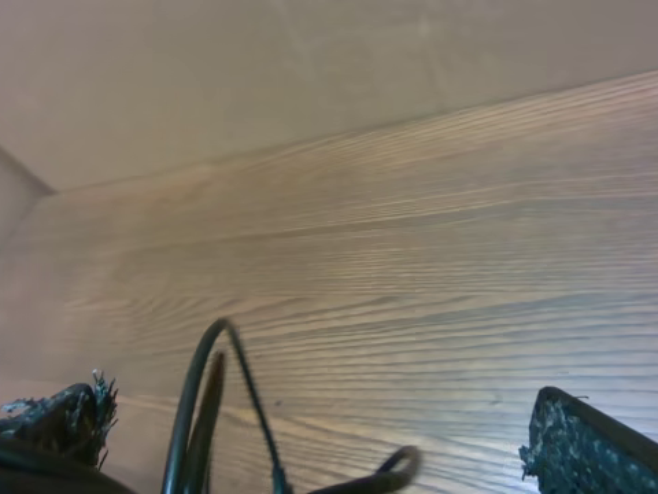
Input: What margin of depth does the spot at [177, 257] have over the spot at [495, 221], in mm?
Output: 189 millimetres
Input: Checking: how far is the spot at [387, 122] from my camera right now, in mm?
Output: 579 millimetres
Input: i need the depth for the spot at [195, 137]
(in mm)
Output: 690 millimetres
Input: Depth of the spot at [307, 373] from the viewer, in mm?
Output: 415 millimetres
